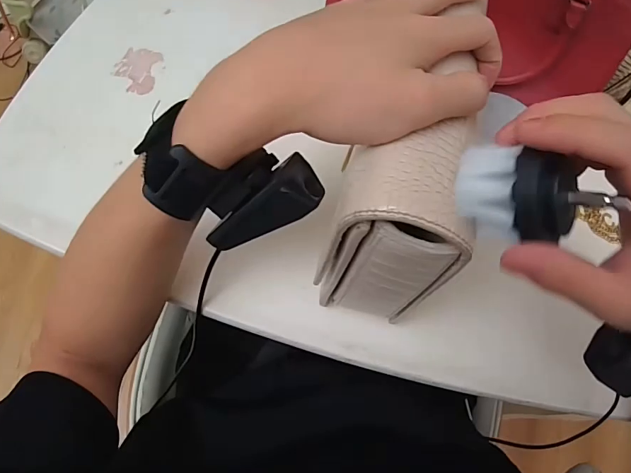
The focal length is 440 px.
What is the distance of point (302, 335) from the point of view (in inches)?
12.32

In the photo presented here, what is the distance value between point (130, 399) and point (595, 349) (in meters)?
0.512

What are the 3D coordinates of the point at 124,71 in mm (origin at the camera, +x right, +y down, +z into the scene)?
(-192, -170, 388)

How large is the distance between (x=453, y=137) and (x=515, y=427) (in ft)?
3.919

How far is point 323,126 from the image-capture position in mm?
183

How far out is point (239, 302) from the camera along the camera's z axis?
12.49 inches

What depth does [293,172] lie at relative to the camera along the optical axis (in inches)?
8.63

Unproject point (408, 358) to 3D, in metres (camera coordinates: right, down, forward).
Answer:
(0.070, 0.092, 0.314)

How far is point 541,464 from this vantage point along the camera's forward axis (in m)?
1.017

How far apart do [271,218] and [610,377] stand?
0.230 metres

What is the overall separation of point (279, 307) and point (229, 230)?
0.308ft

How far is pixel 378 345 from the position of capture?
31.3 cm

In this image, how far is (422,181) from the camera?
0.181m

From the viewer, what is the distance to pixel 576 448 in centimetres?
99.6

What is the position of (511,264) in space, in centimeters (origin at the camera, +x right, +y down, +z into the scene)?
(7.7, 1.0, 16.0)

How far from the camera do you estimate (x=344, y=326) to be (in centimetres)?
31.3

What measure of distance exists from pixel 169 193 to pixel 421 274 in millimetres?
129
